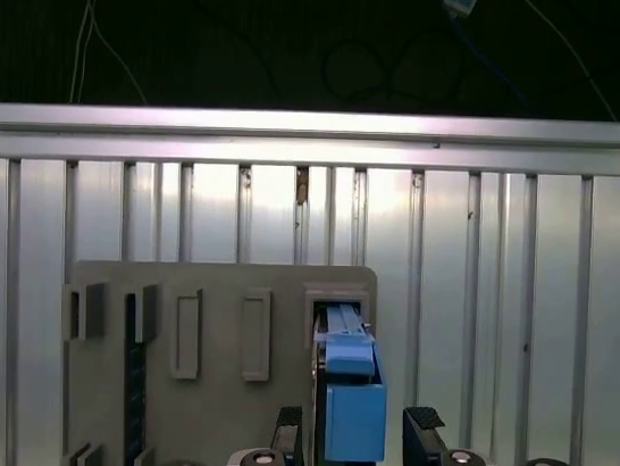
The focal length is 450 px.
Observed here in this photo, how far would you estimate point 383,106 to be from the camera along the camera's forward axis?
1.16 m

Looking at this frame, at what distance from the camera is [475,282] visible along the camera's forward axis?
31.4cm

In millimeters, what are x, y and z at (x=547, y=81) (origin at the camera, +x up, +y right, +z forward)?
(392, 615, 1151)

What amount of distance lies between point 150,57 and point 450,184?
3.582 ft

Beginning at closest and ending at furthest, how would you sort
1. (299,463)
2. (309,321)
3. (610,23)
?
(299,463) < (309,321) < (610,23)

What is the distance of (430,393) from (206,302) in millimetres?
169

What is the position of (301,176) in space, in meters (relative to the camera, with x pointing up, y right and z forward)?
(0.039, -0.006, 0.320)

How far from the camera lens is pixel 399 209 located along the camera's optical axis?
315 mm

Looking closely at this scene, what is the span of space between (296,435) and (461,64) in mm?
1203

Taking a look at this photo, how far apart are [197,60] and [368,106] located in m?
0.46

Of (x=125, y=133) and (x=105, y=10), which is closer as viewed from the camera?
(x=125, y=133)

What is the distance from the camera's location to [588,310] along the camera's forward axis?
31.0 cm

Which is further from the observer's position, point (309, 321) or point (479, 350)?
point (479, 350)

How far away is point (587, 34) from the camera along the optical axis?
1.15 m

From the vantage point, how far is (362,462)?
6.13 inches

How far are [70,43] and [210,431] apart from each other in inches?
47.89

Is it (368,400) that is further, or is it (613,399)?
(613,399)

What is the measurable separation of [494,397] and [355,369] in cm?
21.3

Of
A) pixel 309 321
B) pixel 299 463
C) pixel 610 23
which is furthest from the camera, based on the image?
pixel 610 23

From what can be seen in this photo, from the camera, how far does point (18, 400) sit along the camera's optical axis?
0.32 m

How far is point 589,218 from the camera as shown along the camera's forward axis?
0.31m

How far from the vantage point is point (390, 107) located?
1162 mm

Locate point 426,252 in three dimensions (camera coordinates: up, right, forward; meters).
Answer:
(-0.014, 0.082, 0.314)
